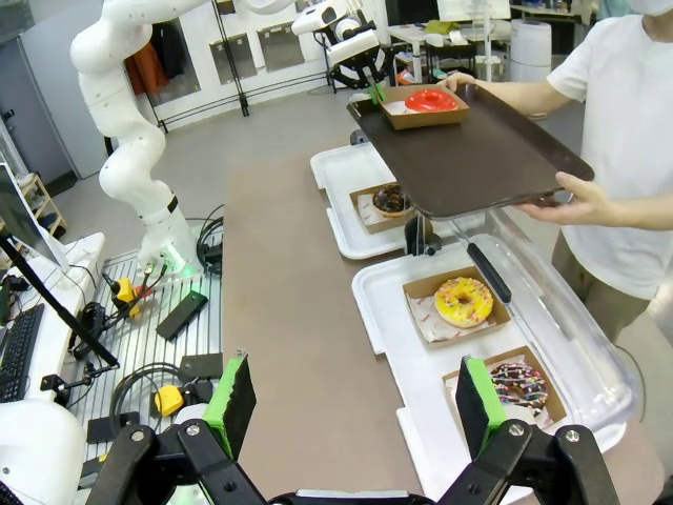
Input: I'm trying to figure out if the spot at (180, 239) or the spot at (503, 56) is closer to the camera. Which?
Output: spot at (180, 239)
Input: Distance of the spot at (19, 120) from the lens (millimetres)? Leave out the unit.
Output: 2987
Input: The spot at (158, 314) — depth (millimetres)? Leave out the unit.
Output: 938
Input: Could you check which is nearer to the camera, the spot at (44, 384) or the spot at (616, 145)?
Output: spot at (616, 145)
